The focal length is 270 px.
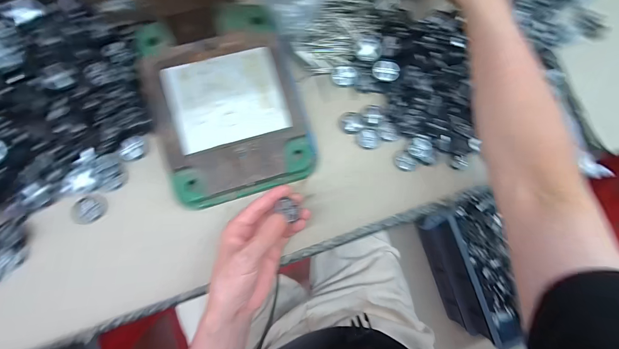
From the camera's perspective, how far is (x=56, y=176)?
289 mm

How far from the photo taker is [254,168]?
0.933ft

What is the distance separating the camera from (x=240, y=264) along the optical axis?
0.793 feet

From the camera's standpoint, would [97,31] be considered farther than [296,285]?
No

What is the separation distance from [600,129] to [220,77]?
780 mm

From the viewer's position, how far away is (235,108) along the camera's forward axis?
0.280 m

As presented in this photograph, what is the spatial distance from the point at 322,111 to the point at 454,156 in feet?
0.608

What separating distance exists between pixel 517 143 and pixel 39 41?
0.501 m

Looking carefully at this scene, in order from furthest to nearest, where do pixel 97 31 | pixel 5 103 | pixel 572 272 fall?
pixel 97 31 > pixel 5 103 > pixel 572 272

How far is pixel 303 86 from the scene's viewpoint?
1.115 ft

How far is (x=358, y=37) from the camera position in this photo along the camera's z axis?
0.344m

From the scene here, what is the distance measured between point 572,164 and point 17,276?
54.8 centimetres

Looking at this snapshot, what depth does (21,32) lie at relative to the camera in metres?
0.277

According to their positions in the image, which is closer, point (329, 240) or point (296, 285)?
point (329, 240)

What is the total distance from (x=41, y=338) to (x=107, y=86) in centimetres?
30.2

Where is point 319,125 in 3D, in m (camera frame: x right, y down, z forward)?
(0.013, -0.062, 0.341)

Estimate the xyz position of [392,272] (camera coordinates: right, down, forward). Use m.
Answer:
(0.149, 0.174, 0.479)

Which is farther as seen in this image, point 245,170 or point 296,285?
point 296,285

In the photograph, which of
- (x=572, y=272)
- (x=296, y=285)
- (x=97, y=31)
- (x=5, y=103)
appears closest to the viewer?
(x=572, y=272)

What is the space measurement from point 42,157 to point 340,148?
325 millimetres

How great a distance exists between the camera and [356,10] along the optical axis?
34.6 centimetres

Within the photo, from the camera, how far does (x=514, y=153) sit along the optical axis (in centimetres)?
26.1

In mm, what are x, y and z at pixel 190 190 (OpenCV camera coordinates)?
(-129, 17, 290)
